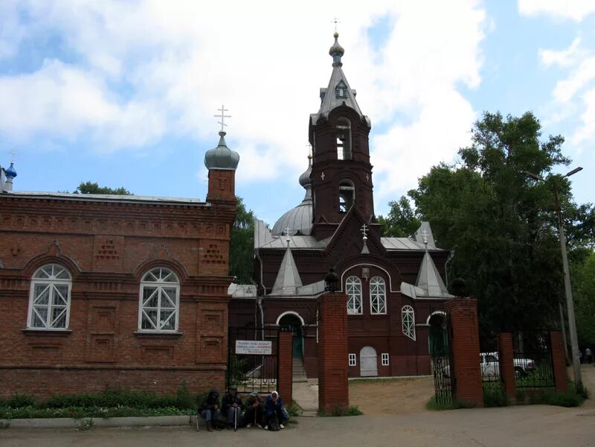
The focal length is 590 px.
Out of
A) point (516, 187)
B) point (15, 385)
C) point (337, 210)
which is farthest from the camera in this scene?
point (337, 210)

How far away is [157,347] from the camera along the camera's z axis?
1409cm

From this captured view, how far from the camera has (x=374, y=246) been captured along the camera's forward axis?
98.4ft

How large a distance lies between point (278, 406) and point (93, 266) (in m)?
5.70

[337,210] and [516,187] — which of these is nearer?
[516,187]

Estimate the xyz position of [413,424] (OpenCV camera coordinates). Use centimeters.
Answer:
(245, 422, 1238)

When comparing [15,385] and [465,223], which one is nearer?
[15,385]

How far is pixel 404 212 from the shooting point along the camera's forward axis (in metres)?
46.9

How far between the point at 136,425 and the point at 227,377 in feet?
9.73

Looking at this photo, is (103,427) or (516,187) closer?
(103,427)

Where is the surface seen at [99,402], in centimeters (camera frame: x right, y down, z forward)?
(-437, 395, 1298)

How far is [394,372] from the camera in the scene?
86.3 ft

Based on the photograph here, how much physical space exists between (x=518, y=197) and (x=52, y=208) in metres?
20.7

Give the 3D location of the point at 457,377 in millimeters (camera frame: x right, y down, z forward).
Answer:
(3873, 3729, 14273)

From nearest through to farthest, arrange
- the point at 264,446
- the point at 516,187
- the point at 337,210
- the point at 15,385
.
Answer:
the point at 264,446
the point at 15,385
the point at 516,187
the point at 337,210

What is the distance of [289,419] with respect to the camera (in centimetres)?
1271

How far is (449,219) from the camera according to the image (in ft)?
100

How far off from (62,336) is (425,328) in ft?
57.7

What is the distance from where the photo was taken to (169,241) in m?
14.7

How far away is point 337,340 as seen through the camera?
1363 centimetres

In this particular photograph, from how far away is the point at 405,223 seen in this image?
4647cm

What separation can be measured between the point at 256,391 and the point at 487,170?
20.6 m

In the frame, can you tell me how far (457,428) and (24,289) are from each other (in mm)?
10217
